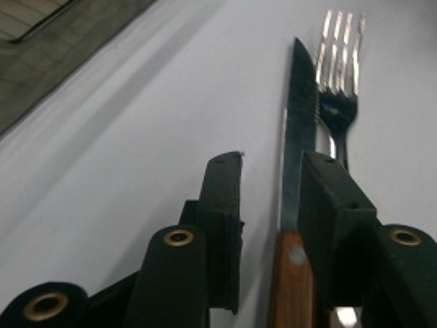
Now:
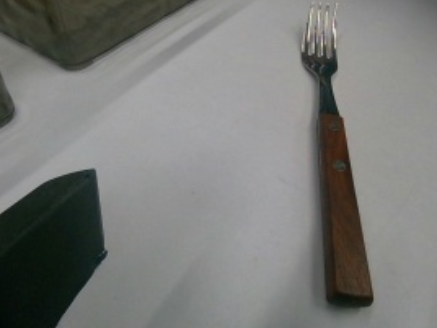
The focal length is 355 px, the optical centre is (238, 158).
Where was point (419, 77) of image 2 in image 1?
out of view
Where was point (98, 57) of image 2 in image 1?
[6, 131]
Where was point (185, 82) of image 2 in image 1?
[134, 162]
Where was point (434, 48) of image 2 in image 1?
out of view
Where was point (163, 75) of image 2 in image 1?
[103, 154]
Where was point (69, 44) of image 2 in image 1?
out of view
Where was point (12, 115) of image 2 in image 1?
out of view
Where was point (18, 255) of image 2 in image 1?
on the gripper
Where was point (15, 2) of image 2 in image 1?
out of view
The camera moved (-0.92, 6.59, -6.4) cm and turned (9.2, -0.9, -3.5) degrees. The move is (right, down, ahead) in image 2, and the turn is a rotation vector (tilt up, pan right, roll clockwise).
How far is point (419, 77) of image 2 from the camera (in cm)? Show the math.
Same point in image 1: out of view, so can't triangulate
Estimated depth ≈ 23.9 cm
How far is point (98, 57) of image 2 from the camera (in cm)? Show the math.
Same point in image 1: (6, 131)
Lens distortion: small
With the camera's turn undone = (6, 131) rotated by (-9.2, 0.9, 3.5) degrees = (15, 174)
Parallax in y = 174 - 57 = 117 px
Pixels from centre = 174 - 158 = 16 px
Depth = (focal length · move down - pixels from centre · move ahead) / parallax = (355 · 6.59 - 16 · (-6.4)) / 117 = (2339.45 - (-102.4)) / 117 = 2441.85 / 117 = 20.9 cm
